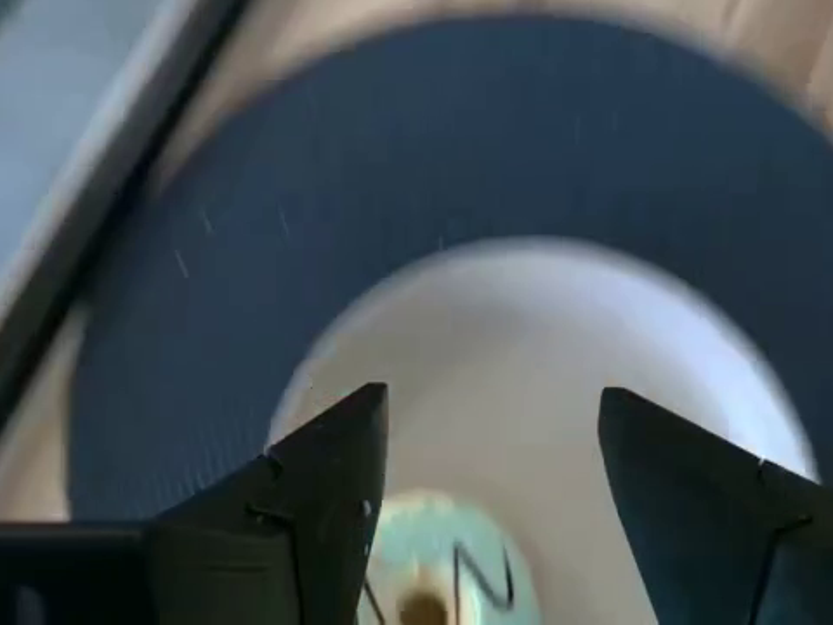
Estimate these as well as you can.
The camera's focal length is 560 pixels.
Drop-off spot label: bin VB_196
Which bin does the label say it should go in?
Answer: Bin VB_196
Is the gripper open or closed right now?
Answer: The gripper is open, with a wide gap between its fingers.
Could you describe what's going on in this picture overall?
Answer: A black two-fingered gripper is above a white plate that sits on a round, dark blue mat. A donut-like treat with pale green icing and dark zigzag lines is on the plate near the bottom of the view. The surface underneath looks like light wood, and a grey object with a straight edge is in the upper left.
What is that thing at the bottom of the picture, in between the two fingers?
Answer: It looks like a donut with pale green icing and dark zigzag lines.
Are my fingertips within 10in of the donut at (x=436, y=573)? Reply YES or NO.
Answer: YES
